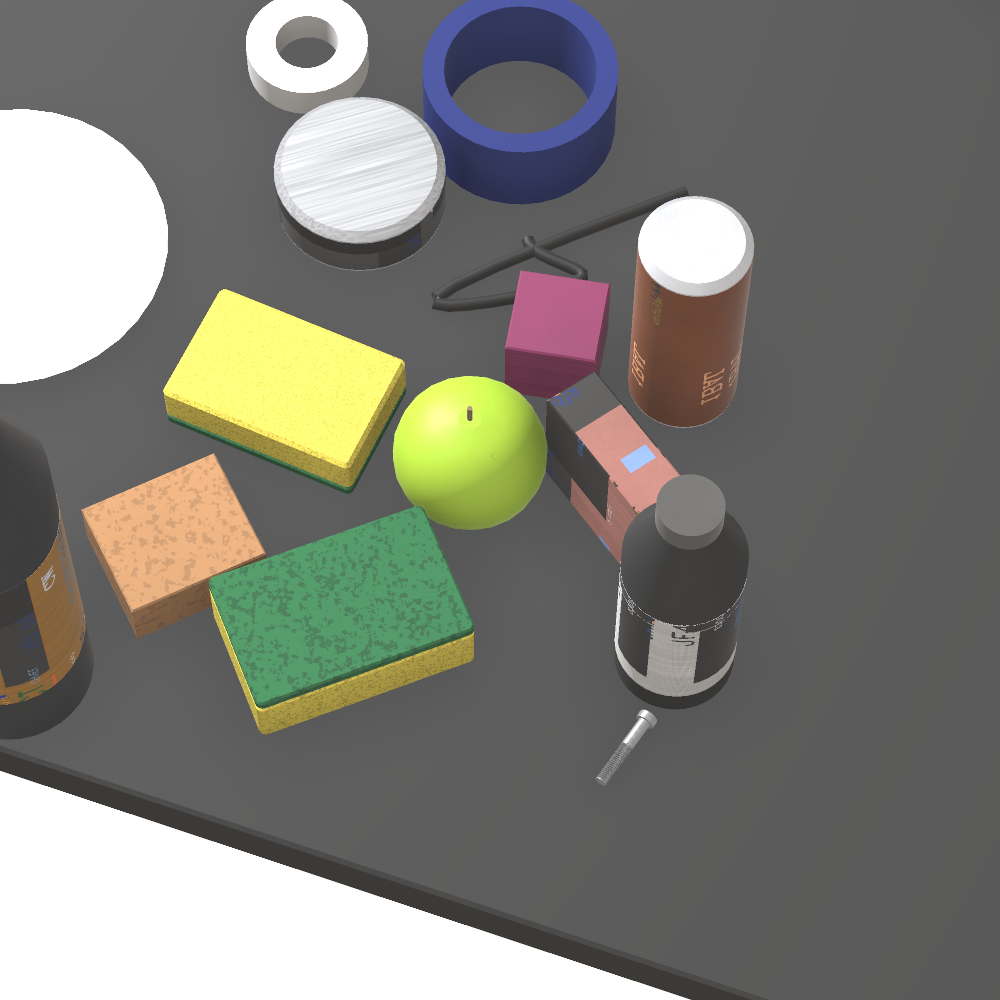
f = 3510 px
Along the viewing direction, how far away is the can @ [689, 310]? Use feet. 5.2 feet.
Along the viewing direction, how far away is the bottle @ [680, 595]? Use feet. 5.0 feet.
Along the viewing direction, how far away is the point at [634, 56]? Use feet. 5.9 feet.
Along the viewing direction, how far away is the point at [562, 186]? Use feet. 5.8 feet.
